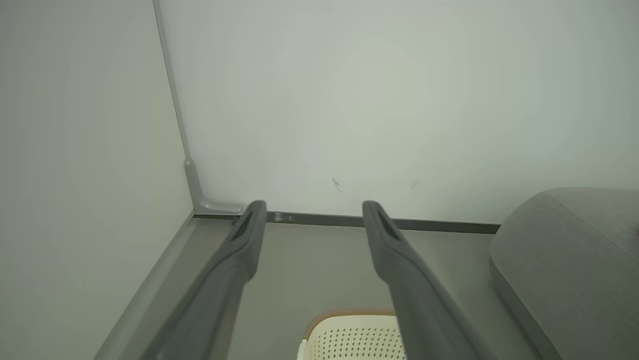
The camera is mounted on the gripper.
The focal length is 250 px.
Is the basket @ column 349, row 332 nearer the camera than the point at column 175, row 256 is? Yes.
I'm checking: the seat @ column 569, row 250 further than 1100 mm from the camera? No.
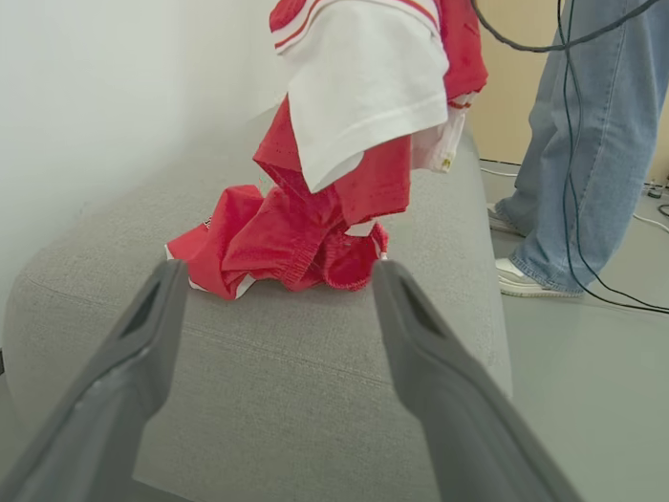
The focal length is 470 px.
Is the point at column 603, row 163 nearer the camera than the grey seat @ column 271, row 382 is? No.
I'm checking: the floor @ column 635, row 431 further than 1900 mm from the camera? No.
